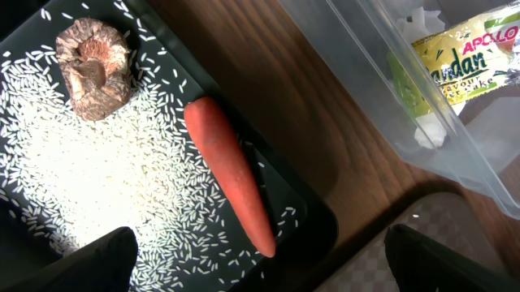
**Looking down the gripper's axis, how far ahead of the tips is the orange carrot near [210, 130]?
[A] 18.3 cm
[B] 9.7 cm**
B

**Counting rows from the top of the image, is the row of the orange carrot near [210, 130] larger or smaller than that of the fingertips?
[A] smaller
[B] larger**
A

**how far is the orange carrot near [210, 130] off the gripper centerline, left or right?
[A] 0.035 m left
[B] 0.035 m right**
A

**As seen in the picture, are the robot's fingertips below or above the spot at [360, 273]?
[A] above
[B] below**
A

